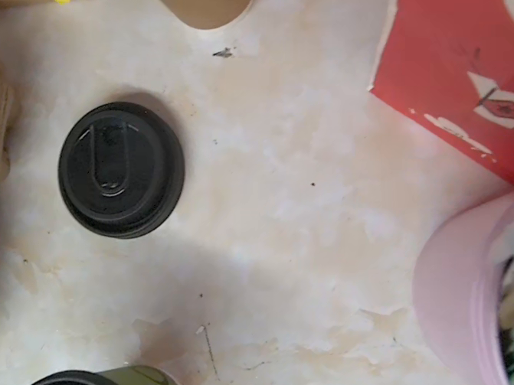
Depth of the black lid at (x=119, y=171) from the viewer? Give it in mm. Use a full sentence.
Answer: The black lid at (x=119, y=171) lies at roughly 347 mm from the camera.
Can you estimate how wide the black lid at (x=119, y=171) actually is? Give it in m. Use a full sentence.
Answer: Side to side, the width of the black lid at (x=119, y=171) is about 0.086 m.
